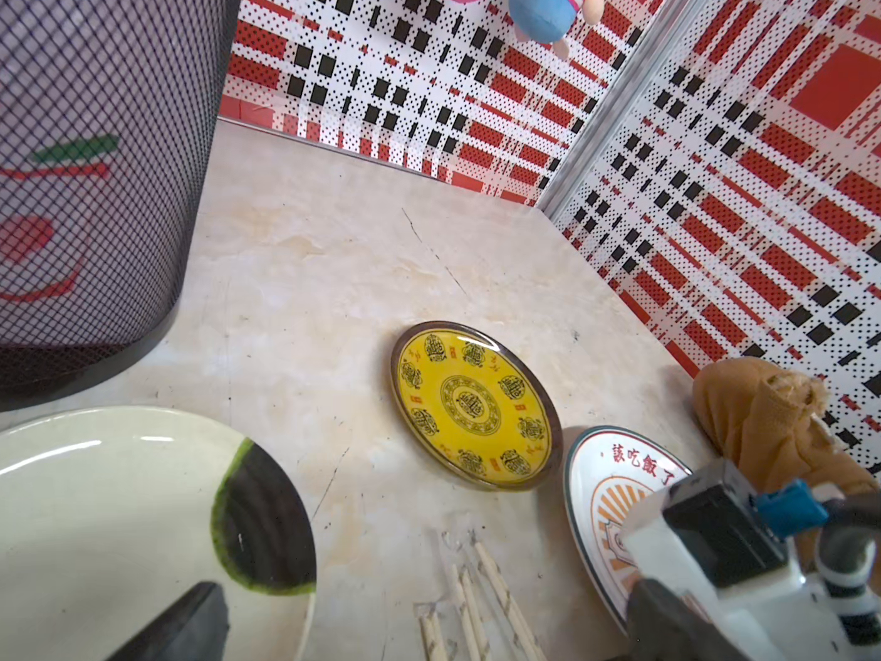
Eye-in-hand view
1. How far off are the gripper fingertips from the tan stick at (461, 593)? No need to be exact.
About 16cm.
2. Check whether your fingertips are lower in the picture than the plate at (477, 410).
Yes.
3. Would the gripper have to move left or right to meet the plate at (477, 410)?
I'd say right.
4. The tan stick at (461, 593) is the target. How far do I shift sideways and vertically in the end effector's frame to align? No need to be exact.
Shift 2cm right and 12cm down.
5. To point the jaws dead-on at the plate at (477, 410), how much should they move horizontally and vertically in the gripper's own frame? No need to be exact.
The gripper should go 4cm right and 9cm down.
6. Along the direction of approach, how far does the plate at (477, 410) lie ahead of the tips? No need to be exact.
Approx. 22cm.
